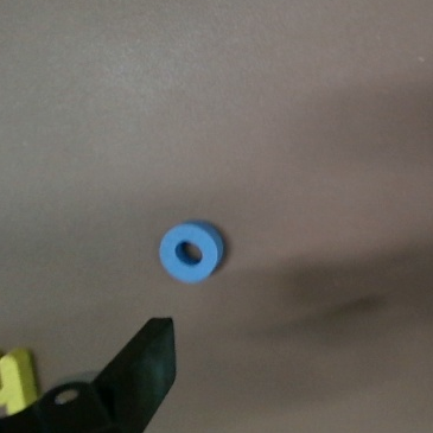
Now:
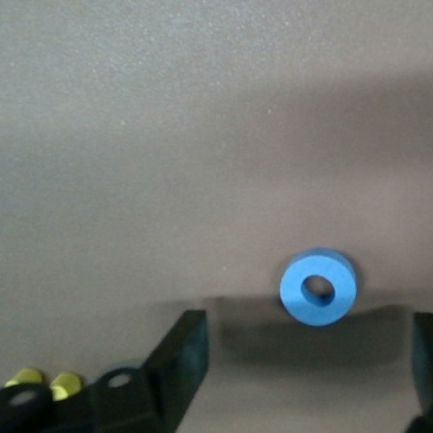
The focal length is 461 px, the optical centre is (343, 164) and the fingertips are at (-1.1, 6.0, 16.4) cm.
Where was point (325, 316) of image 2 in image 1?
[194, 273]
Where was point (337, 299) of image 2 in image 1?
[204, 260]
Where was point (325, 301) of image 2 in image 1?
[194, 261]
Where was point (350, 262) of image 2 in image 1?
[217, 232]
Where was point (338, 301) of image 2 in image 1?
[204, 262]
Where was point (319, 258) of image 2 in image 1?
[190, 226]
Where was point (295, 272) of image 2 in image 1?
[171, 237]
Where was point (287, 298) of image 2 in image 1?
[164, 258]
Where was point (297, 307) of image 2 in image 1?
[171, 266]
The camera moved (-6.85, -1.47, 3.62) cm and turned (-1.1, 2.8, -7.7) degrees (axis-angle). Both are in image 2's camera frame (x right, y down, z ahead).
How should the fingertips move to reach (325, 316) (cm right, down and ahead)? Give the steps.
In image 1: (194, 273)
Lens distortion: small
Without the rotation = (194, 273) rotated by (1.1, -2.8, 7.7) degrees = (156, 243)
Parallax in x = 156 - 325 = -169 px
Pixels from centre = 156 - 343 = -187 px
Depth = (focal length × move right - pixels from centre × move ahead) / parallax = (461 × (-6.85) - (-187) × 3.62) / (-169) = (-3157.85 - (-676.94)) / (-169) = -2480.91 / (-169) = 14.7 cm
Right of the camera = (x - centre x) × depth / focal length = (325 - 343) × 14.7 / 461 = -0.6 cm
Down from the camera = (y - centre y) × depth / focal length = (316 - 164) × 14.7 / 461 = 4.8 cm
From the fingertips = (right, down, depth) - fingertips = (-0.6, 4.8, 14.7) - (-1.1, 6.0, 16.4) = (0.5, -1.2, -1.7) cm
If I closed now, would that point be between the fingertips? maybe
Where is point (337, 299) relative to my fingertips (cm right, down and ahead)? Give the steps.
In image 1: (204, 260)
Lens distortion: small
Without the rotation = (204, 260) rotated by (1.1, -2.8, 7.7) degrees = (168, 231)
Parallax in x = 168 - 337 = -169 px
Pixels from centre = 168 - 343 = -175 px
Depth = (focal length × move right - pixels from centre × move ahead) / parallax = (461 × (-6.85) - (-175) × 3.62) / (-169) = (-3157.85 - (-633.5)) / (-169) = -2524.35 / (-169) = 14.9 cm
Right of the camera = (x - centre x) × depth / focal length = (337 - 343) × 14.9 / 461 = -0.2 cm
Down from the camera = (y - centre y) × depth / focal length = (299 - 164) × 14.9 / 461 = 4.4 cm
From the fingertips = (right, down, depth) - fingertips = (-0.2, 4.4, 14.9) - (-1.1, 6.0, 16.4) = (0.9, -1.6, -1.5) cm
If I closed now, would that point be between the fingertips? maybe
